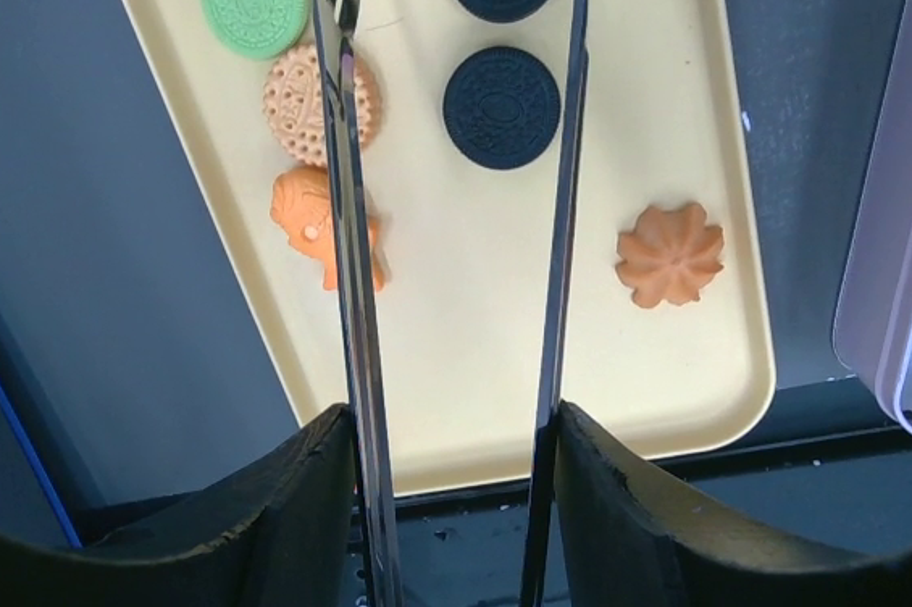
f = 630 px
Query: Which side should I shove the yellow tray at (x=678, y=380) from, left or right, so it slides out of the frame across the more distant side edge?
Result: right
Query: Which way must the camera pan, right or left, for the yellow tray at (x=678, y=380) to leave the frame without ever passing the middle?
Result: left
